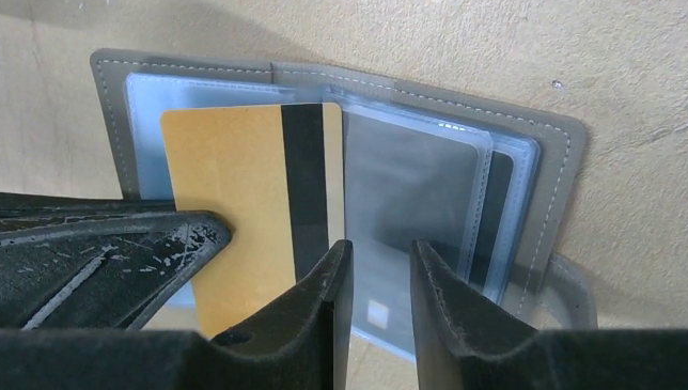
Looking at this photo, what's the depth of the surface at (605, 164)?
About 12cm.
Quick check: how far is the surface at (500, 56) from the surface at (395, 361)?
About 13cm.
Is the surface at (384, 242) more distant from the camera than 10cm? Write 1 for yes and 0 for no.
1
